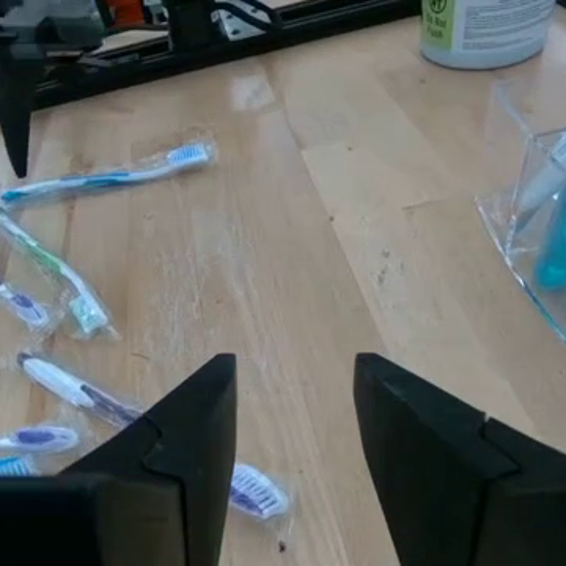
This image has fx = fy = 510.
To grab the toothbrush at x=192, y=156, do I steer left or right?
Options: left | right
left
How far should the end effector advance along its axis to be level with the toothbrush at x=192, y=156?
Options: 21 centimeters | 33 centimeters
33 centimeters
